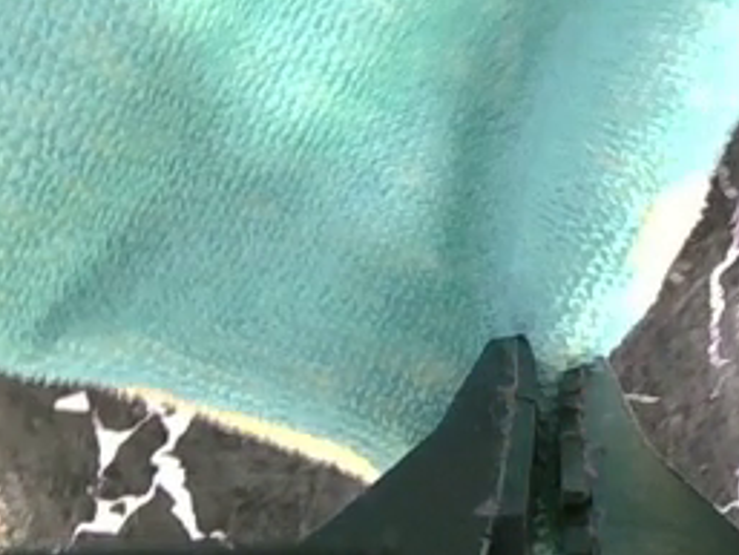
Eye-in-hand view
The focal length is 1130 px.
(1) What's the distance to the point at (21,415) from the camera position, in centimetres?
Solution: Roughly 17.6 centimetres.
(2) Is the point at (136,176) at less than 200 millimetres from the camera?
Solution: yes
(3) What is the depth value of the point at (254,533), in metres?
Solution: Depth: 0.196 metres.
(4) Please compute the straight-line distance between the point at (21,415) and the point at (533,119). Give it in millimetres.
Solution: 89 millimetres
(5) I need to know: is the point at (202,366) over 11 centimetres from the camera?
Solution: yes
